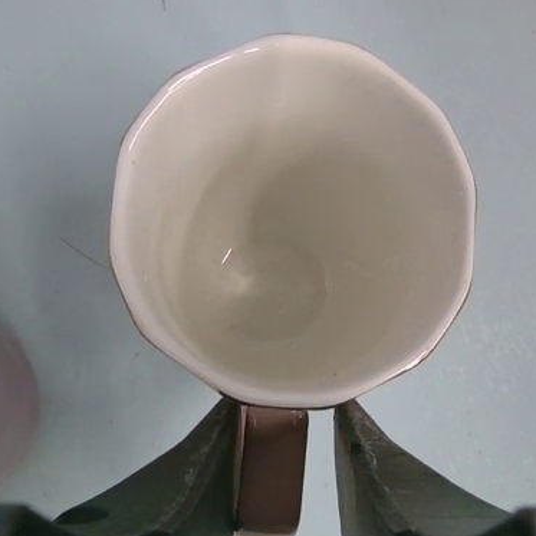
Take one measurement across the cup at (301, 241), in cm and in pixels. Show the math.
Physical size ≈ 8.0 cm
Edge pixels: (154, 98), (422, 360)
Apparent size = √((422 - 154)² + (360 - 98)²) = 375 px
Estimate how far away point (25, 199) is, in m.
0.227
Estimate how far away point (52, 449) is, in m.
0.228
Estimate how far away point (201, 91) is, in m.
0.125
